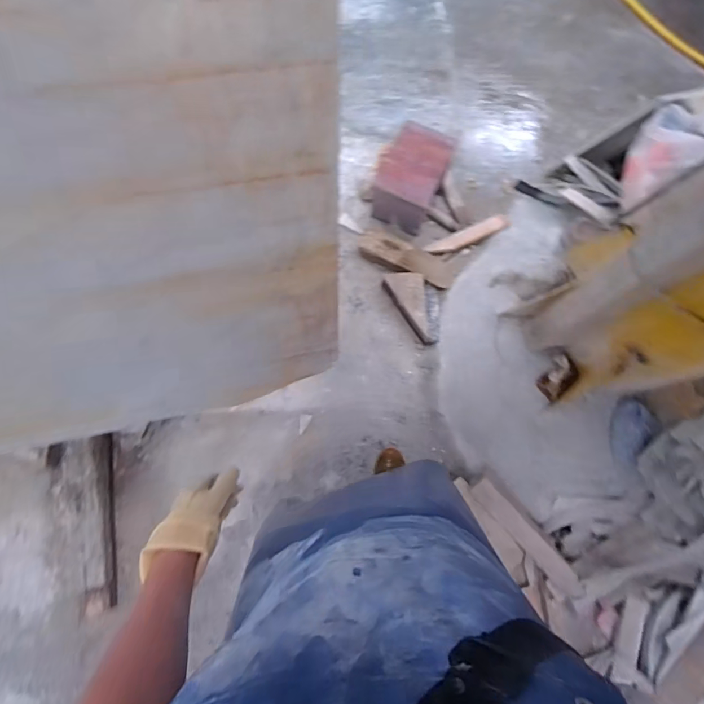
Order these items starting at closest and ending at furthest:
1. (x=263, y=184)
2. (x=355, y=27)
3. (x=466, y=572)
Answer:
1. (x=466, y=572)
2. (x=263, y=184)
3. (x=355, y=27)

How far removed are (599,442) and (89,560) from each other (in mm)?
1316

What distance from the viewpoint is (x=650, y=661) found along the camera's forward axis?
114.2 centimetres

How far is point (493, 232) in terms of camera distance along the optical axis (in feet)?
5.28

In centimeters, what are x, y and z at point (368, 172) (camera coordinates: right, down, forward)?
(6.4, -67.8, 160.3)

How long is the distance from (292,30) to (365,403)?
3.724ft

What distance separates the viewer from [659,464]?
3.515ft

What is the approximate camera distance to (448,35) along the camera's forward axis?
189.7cm

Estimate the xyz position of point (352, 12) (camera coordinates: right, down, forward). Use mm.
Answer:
(1, -1515, 1822)

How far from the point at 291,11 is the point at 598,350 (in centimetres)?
105.1

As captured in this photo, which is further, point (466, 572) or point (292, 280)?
point (292, 280)

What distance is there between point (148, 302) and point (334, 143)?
42.1 centimetres

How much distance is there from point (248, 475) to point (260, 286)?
2.559 feet

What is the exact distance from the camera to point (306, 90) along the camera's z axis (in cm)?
41.2

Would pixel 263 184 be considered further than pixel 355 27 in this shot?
No

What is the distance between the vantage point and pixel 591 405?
118.2 centimetres

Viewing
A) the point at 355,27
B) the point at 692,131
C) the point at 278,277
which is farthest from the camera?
the point at 355,27

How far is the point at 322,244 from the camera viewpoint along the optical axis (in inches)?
27.00

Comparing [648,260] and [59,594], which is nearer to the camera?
[648,260]

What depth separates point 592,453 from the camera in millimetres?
1217

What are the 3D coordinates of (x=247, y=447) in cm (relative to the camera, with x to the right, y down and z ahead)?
(-30.0, 26.8, 136.7)

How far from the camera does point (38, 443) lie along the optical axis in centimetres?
126.5

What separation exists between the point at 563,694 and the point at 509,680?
2.7 cm
